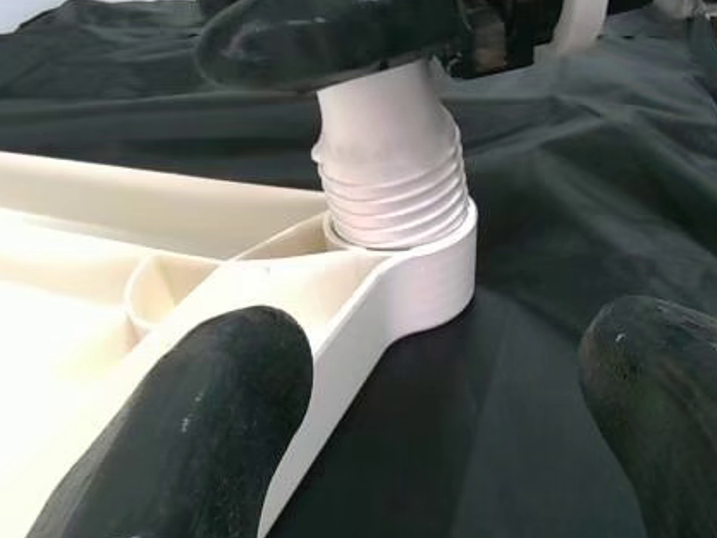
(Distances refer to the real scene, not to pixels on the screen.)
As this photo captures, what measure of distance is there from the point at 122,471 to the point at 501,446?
0.185 meters

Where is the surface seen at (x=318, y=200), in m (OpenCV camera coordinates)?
(-0.016, -0.028, 0.287)

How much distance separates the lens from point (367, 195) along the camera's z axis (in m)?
0.248

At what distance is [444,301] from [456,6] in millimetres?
123

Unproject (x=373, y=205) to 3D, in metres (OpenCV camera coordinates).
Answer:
(0.006, -0.023, 0.249)

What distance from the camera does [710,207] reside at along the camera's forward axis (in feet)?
1.011

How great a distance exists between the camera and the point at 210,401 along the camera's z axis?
7.3 cm

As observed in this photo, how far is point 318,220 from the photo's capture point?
28.0 cm

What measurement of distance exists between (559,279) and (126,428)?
24.8 centimetres

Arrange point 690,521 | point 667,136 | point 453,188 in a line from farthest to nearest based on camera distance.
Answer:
1. point 667,136
2. point 453,188
3. point 690,521

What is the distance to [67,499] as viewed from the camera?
6.2cm

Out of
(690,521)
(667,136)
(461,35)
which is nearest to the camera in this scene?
(690,521)

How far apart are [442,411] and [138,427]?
18.5 centimetres

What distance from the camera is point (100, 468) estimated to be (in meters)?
0.064

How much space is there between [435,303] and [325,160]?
0.069 meters

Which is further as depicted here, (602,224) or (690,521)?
(602,224)

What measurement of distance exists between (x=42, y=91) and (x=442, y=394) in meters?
0.444

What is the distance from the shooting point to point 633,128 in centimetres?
35.7

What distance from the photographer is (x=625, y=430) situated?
8.6cm

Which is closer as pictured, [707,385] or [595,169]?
[707,385]

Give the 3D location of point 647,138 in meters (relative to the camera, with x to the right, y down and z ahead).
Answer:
(0.146, -0.066, 0.349)

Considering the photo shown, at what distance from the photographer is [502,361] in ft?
0.849

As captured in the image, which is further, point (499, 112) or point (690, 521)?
point (499, 112)
